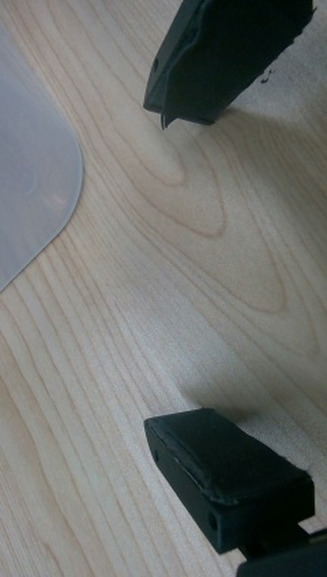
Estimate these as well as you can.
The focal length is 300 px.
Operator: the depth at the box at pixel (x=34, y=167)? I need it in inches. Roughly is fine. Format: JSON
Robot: {"estimate_in": 5}
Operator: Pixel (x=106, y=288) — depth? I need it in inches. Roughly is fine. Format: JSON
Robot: {"estimate_in": 4}
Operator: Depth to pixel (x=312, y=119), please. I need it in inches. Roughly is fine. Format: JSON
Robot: {"estimate_in": 3}
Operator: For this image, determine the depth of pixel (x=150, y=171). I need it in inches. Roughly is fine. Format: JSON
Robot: {"estimate_in": 4}
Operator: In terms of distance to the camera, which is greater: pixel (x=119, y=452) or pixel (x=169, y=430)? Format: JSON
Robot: {"estimate": "pixel (x=119, y=452)"}
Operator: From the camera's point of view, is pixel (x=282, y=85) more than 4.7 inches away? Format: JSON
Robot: {"estimate": false}
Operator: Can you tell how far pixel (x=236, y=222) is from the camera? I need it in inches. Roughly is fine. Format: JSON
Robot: {"estimate_in": 4}
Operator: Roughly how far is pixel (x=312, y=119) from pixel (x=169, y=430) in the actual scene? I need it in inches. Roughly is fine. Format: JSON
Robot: {"estimate_in": 4}
